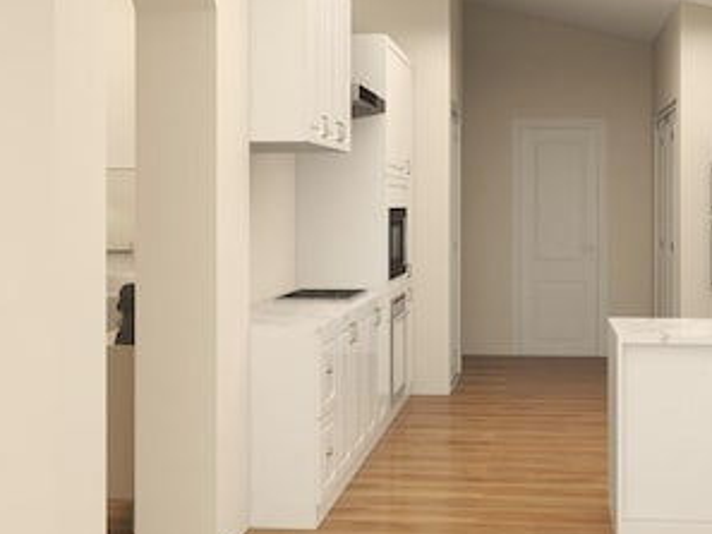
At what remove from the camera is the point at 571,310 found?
959cm

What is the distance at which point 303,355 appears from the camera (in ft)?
15.0

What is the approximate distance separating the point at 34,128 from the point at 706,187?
19.4ft

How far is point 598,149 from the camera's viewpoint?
9532 millimetres

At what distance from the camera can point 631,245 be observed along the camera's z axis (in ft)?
31.2

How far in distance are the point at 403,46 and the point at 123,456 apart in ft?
13.1

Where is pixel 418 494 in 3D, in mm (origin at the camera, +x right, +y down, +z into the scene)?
(287, 1023, 5065)

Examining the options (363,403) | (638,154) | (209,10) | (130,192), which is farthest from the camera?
(638,154)

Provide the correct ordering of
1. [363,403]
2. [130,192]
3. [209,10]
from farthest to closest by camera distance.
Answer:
[130,192] → [363,403] → [209,10]

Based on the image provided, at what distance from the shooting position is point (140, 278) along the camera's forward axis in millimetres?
4192

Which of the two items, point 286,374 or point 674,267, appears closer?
point 286,374

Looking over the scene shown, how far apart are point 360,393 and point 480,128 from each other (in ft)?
15.1

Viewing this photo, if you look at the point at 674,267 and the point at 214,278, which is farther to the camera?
the point at 674,267

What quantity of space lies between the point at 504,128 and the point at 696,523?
5841 millimetres

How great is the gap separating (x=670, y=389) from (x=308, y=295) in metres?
2.36

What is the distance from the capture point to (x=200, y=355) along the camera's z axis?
4.15m

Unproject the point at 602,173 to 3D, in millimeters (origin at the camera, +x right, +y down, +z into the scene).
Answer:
(2155, -815, 9518)

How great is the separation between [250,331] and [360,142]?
2097 mm

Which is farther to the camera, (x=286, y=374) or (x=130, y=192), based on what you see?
(x=130, y=192)

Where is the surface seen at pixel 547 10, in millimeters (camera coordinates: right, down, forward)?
(1584, -2120, 8980)

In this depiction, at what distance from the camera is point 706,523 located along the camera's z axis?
13.6 feet

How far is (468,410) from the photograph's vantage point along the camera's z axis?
7115mm

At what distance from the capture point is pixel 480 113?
9.62m
